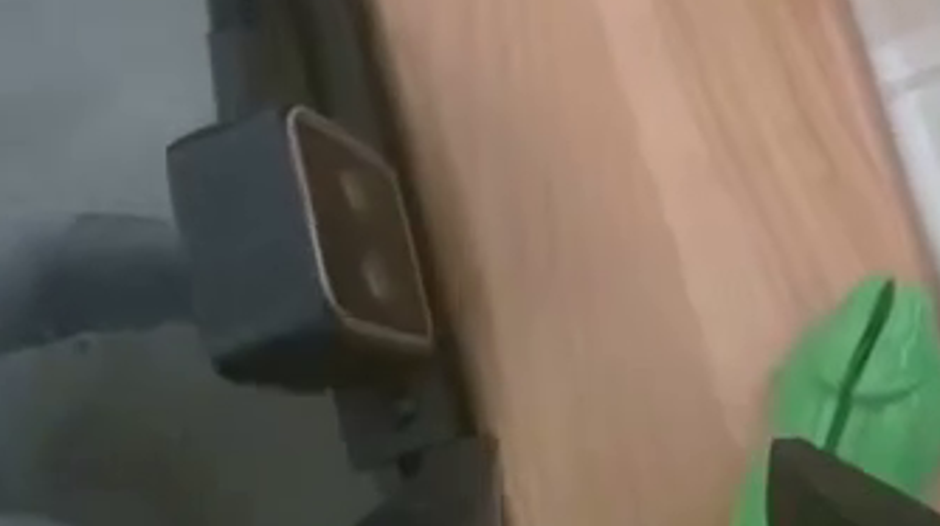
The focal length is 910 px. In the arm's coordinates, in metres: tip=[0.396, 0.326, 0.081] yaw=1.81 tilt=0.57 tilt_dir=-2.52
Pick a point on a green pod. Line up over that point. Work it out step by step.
Green pod: pixel (868, 381)
Going straight down, the gripper lands at: (715, 473)
Gap right in the image ≈ 0.030 m
Gap up in the image ≈ 0.015 m
Image right, in the arm's axes = (cos(yaw), sin(yaw)) = (cos(1.81), sin(1.81)) = (-0.237, 0.972)
Image up, in the arm's axes = (-sin(yaw), cos(yaw)) = (-0.972, -0.237)
Move = gap right · image right + gap up · image up = 0.030 · (-0.237, 0.972) + 0.015 · (-0.972, -0.237) = (-0.022, 0.026) m
Target = tip + move = (0.396, 0.326) + (-0.022, 0.026) = (0.374, 0.352) m
Length of the move = √((-0.022)² + 0.026²) = 0.034 m
Lined up before the move (within 0.02 m)? 0.034 ≥ 0.02, so no
